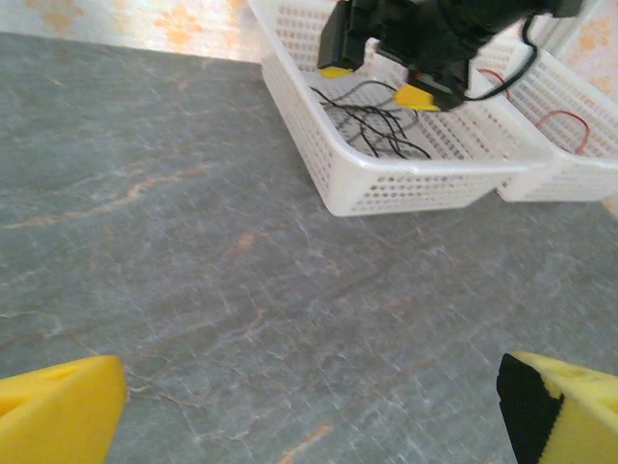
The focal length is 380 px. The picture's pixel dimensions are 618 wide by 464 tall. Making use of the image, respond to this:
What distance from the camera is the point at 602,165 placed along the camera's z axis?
16.64 inches

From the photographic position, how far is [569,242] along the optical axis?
0.49 metres

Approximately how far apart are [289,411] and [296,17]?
49.8 centimetres

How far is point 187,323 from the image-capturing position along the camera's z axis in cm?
28.2

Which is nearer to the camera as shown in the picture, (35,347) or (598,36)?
(35,347)

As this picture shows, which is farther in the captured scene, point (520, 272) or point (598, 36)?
point (598, 36)

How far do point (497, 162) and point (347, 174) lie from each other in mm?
144

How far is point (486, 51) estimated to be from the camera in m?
0.67

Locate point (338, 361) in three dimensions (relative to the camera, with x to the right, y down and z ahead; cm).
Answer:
(2.3, 10.1, 29.6)

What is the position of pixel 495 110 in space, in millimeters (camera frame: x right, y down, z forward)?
(220, -144, 452)

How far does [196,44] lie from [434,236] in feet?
1.36

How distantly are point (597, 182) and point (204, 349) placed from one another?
0.51 meters

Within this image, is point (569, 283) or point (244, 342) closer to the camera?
point (244, 342)

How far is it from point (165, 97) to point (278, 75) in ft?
0.46

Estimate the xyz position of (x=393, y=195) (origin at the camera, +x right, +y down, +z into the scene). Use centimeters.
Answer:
(8.2, -3.5, 37.2)

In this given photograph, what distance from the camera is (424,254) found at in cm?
40.2

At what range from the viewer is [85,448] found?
0.08 metres

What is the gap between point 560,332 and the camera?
383 mm

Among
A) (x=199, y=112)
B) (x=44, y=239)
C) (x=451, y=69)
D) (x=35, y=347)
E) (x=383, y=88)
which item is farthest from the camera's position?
(x=383, y=88)

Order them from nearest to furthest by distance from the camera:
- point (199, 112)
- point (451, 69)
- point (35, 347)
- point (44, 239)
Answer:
point (35, 347) → point (44, 239) → point (451, 69) → point (199, 112)

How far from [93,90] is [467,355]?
478mm

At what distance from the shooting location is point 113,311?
0.27 meters

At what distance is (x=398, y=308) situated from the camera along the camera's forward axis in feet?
1.14
